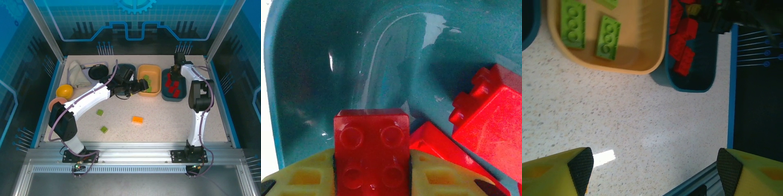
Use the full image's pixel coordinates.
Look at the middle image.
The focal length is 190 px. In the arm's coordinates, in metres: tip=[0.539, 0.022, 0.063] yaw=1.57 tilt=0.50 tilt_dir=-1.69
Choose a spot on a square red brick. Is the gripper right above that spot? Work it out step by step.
Square red brick: pixel (371, 141)
Spot straight below the gripper: (373, 160)
Error right in the image ≈ 0.003 m
Error up in the image ≈ 0.018 m
Image right, in the arm's axes = (cos(yaw), sin(yaw)) = (cos(1.57), sin(1.57)) = (0.001, 1.000)
Image up, in the arm's axes = (-sin(yaw), cos(yaw)) = (-1.000, 0.001)
Move = error right × image right + error up × image up = 0.003 × (0.001, 1.000) + 0.018 × (-1.000, 0.001) = (-0.018, 0.003) m
New position = tip + move = (0.539, 0.022) + (-0.018, 0.003) = (0.521, 0.025) m
Distance to move = √((-0.018)² + 0.003²) = 0.018 m
Lined up (within 0.02 m)? 0.018 < 0.02, so yes
